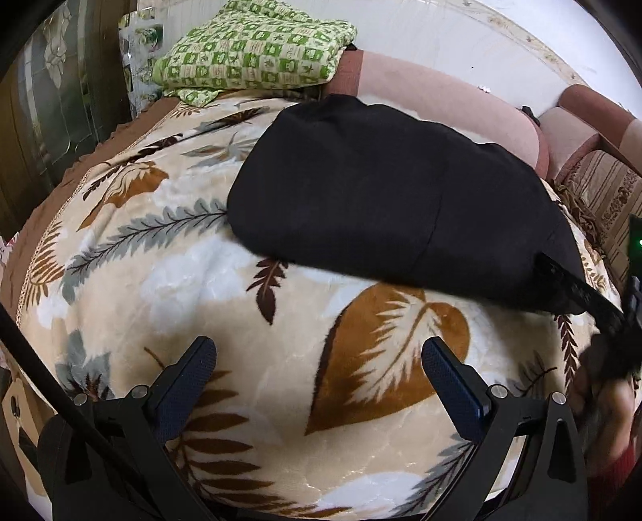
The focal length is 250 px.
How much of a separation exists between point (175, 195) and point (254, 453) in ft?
0.92

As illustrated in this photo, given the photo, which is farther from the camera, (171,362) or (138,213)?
(138,213)

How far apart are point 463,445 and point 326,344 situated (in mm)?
139

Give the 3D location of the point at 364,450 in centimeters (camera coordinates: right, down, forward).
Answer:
(3.0, 12.0, 12.9)

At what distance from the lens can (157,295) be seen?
0.558 feet

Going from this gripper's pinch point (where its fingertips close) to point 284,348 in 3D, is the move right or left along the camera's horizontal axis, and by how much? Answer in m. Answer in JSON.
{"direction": "left", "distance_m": 0.025}

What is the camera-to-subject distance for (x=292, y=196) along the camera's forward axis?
19.5 cm

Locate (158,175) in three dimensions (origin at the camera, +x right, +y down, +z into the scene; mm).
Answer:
(-222, -128, 270)

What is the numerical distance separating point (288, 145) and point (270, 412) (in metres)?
0.23

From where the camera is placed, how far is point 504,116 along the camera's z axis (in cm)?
49.3

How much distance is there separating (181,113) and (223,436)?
0.68 metres

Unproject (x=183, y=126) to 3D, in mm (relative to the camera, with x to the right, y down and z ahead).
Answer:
(-305, -316, 424)

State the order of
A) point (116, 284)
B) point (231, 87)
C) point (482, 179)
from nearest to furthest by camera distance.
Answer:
point (116, 284) < point (482, 179) < point (231, 87)

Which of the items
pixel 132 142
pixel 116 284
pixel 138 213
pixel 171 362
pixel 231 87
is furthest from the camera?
pixel 231 87

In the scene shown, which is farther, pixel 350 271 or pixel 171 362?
pixel 350 271

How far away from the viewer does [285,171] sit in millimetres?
209

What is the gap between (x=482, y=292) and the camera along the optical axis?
19.8 cm

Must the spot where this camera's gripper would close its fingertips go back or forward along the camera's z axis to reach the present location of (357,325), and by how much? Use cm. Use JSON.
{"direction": "forward", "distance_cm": 5.6}

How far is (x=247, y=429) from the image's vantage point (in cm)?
13.0

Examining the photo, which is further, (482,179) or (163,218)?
(163,218)

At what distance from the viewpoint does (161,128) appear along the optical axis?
1.385ft

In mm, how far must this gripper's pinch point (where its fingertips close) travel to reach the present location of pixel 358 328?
63

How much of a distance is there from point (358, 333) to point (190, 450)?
153mm

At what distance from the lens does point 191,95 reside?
479 mm

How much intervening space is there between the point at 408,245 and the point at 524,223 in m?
0.14

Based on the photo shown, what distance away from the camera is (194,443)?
11.8cm

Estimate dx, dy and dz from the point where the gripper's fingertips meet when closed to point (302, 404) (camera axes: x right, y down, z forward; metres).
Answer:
(-0.011, 0.055, 0.014)
